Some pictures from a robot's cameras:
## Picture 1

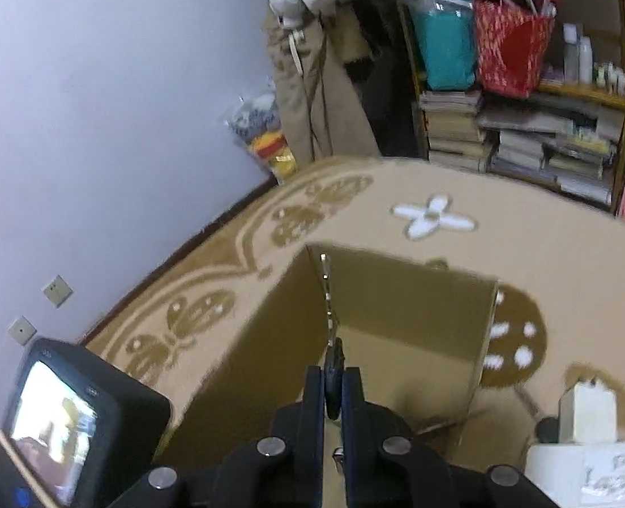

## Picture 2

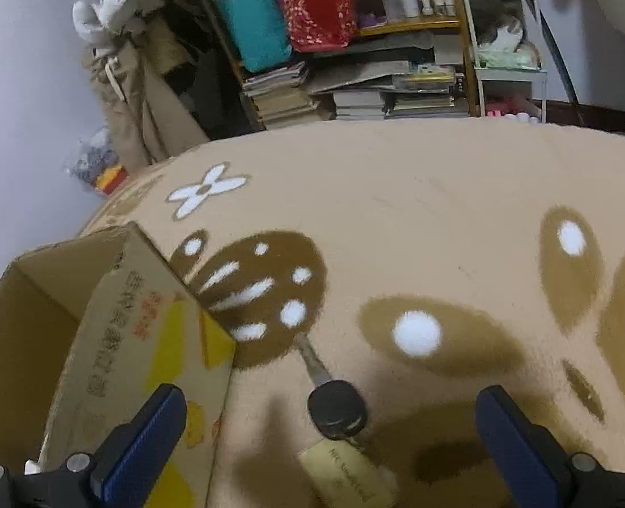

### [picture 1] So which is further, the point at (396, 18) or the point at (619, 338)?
Probably the point at (396, 18).

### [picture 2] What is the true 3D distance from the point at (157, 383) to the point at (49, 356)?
~14.0 cm

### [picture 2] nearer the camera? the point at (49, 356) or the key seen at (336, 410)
It's the key seen at (336, 410).

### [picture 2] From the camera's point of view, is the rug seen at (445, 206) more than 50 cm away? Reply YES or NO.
NO

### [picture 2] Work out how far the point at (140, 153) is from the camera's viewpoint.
It's about 102.6 cm away.

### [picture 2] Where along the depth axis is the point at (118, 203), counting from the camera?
Depth: 49.2 cm.

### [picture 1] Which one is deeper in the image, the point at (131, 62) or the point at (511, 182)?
That would be the point at (131, 62).

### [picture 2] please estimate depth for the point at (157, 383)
About 13.7 cm from the camera.

